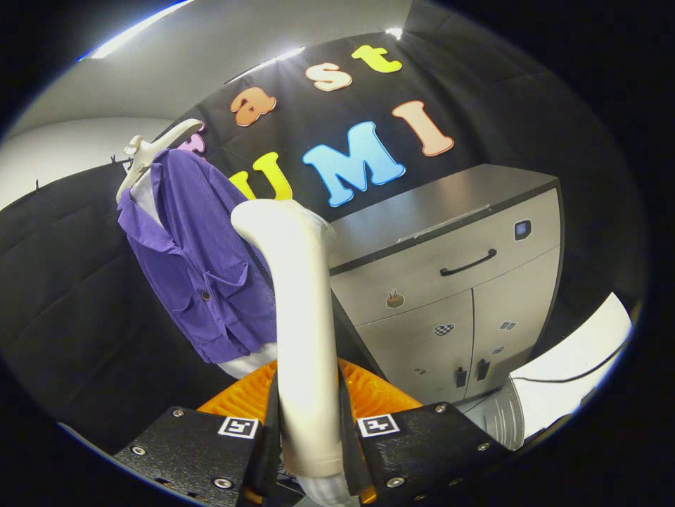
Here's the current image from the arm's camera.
Prompt: What depth does the camera see the purple button-up shirt located at column 200, row 274 at? Use a full sentence.
Response: The purple button-up shirt located at column 200, row 274 sits about 0.418 meters away.

Prompt: i need the depth for the spot at pixel column 263, row 401
Tell me briefly.
Response: Roughly 0.080 meters from the viewpoint.

Prompt: Tell me the distance from the camera to the spot at pixel column 291, row 356. Tell me briefly.
Response: That's 0.105 meters.

